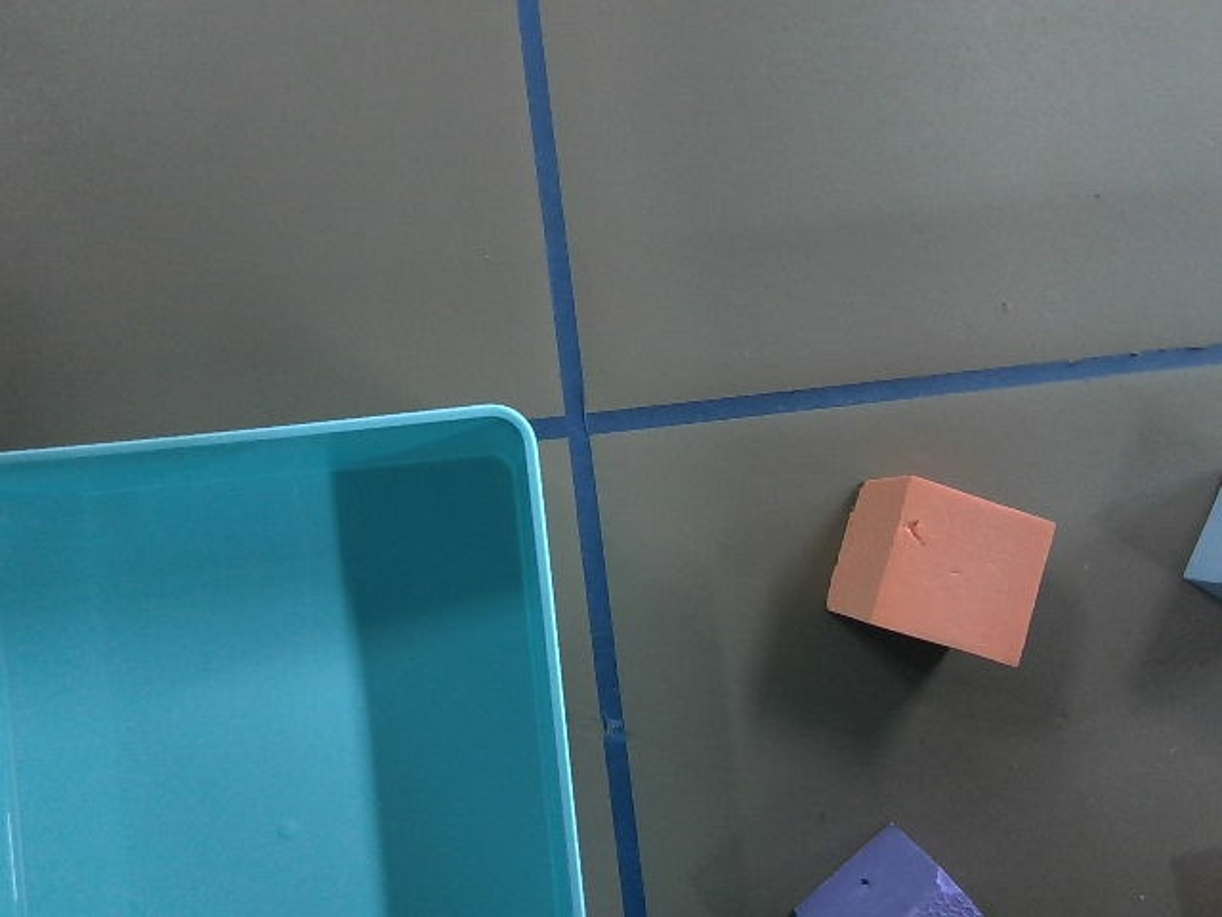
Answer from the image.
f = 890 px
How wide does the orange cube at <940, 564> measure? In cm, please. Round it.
Probably around 8 centimeters.

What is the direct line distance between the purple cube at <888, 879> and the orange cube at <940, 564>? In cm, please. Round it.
~14 centimeters

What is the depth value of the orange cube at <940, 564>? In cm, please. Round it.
About 35 centimeters.

